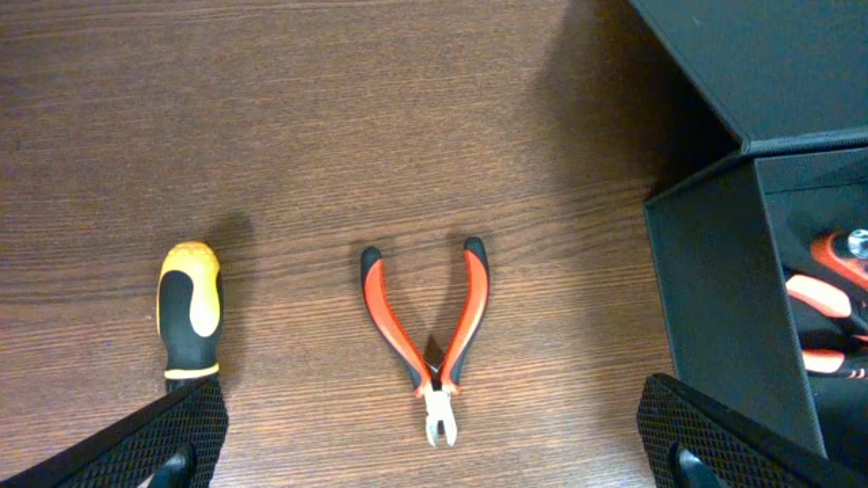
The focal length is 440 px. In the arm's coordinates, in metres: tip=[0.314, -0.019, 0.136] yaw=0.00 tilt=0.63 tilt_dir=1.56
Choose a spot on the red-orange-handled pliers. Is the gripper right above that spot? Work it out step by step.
Red-orange-handled pliers: at (436, 380)
Where the gripper would land: (430, 353)
Gap right in the picture ≈ 0.003 m
Gap up in the picture ≈ -0.013 m
Picture right, in the arm's axes = (cos(yaw), sin(yaw)) = (cos(0.00), sin(0.00)) = (1.000, 0.000)
Picture up, in the arm's axes = (-sin(yaw), cos(yaw)) = (0.000, 1.000)
Move = gap right · picture right + gap up · picture up = 0.003 · (1.000, 0.000) + (-0.013) · (0.000, 1.000) = (0.003, -0.013) m
Target = tip + move = (0.314, -0.019) + (0.003, -0.013) = (0.317, -0.032) m
Distance to move = √(0.003² + (-0.013)²) = 0.013 m
Lined up (within 0.02 m)? 0.013 < 0.02, so yes
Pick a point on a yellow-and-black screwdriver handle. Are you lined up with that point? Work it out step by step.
Yellow-and-black screwdriver handle: at (187, 290)
Where the gripper would land: (430, 353)
Gap right in the picture ≈ -0.118 m
Gap up in the picture ≈ 0.030 m
Picture right, in the arm's axes = (cos(yaw), sin(yaw)) = (cos(0.00), sin(0.00)) = (1.000, 0.000)
Picture up, in the arm's axes = (-sin(yaw), cos(yaw)) = (0.000, 1.000)
Move = gap right · picture right + gap up · picture up = -0.118 · (1.000, 0.000) + 0.030 · (0.000, 1.000) = (-0.118, 0.030) m
Target = tip + move = (0.314, -0.019) + (-0.118, 0.030) = (0.196, 0.011) m
Distance to move = √((-0.118)² + 0.030²) = 0.122 m
Lined up (within 0.02 m)? 0.122 ≥ 0.02, so no
